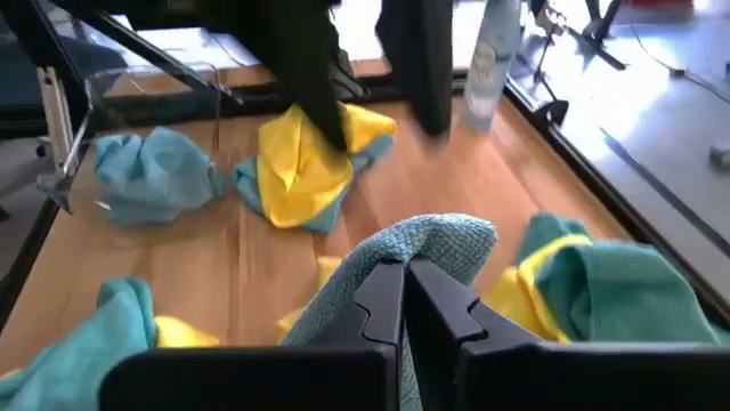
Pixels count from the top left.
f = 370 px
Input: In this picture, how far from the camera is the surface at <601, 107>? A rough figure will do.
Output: 249 cm
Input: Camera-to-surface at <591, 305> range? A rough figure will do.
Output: 34 cm
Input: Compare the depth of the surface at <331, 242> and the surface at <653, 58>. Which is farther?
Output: the surface at <653, 58>
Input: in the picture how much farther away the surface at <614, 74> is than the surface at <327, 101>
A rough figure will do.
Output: 271 cm
